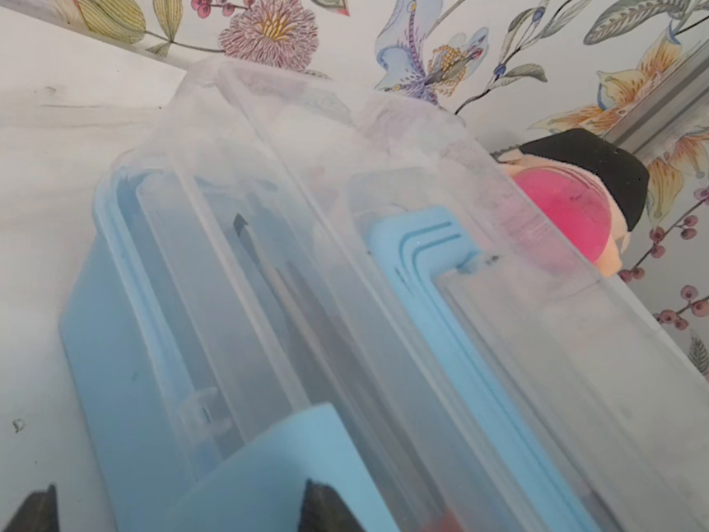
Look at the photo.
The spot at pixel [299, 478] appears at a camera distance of 10.8 centimeters.
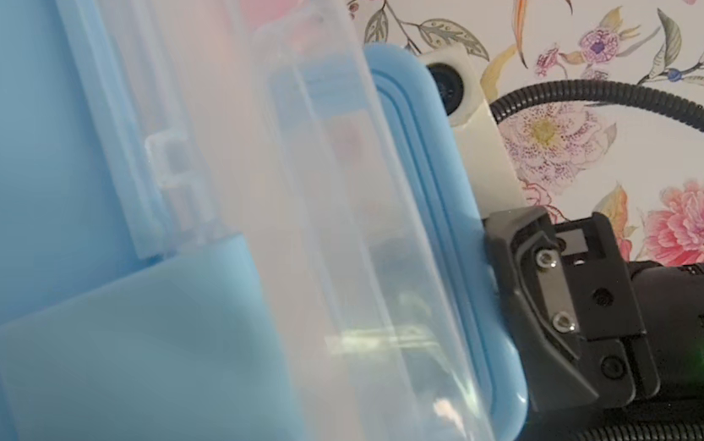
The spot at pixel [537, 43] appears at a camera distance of 67.9 centimeters.
